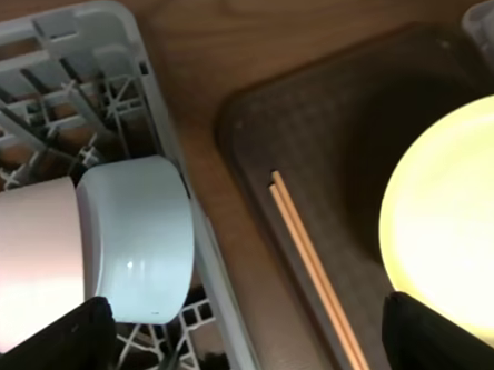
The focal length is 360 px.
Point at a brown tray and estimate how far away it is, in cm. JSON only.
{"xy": [324, 126], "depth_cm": 36.3}
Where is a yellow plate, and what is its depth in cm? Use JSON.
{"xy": [487, 213], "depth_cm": 27.9}
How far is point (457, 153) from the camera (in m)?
0.272
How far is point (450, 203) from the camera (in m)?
0.279
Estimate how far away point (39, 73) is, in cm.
30.6
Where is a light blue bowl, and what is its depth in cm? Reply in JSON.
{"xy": [131, 192], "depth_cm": 21.5}
